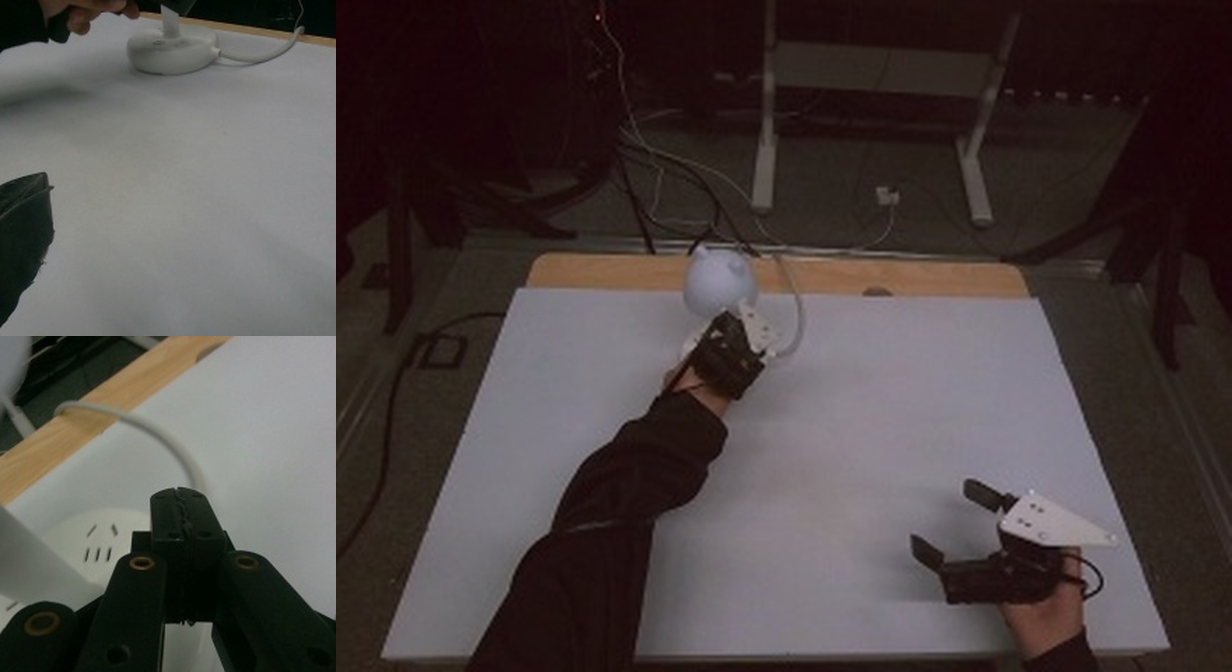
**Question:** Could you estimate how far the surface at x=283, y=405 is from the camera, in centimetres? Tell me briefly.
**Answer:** The surface at x=283, y=405 sits 22.9cm from the camera.

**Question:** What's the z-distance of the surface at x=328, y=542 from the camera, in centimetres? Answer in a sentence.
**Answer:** Along the camera's viewing axis, the surface at x=328, y=542 is 16.5cm out.

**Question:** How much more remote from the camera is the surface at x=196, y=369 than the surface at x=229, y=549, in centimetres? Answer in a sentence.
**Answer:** With the surface at x=229, y=549 set to zero depth, the surface at x=196, y=369 sits at 19.9cm.

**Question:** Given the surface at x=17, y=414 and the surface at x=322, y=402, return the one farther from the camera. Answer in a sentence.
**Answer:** Between the surface at x=17, y=414 and the surface at x=322, y=402, the greater distance from the camera belongs to the surface at x=17, y=414.

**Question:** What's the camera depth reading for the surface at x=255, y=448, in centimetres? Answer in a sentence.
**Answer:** Seen from the camera, the surface at x=255, y=448 lies at a depth of 21.2cm.

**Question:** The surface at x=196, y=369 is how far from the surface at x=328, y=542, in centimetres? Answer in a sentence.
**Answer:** The straight-line distance between the surface at x=328, y=542 and the surface at x=196, y=369 is 19.3cm.

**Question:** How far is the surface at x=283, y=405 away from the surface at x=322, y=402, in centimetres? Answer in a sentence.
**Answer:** The distance from the surface at x=283, y=405 to the surface at x=322, y=402 is 2.6cm.

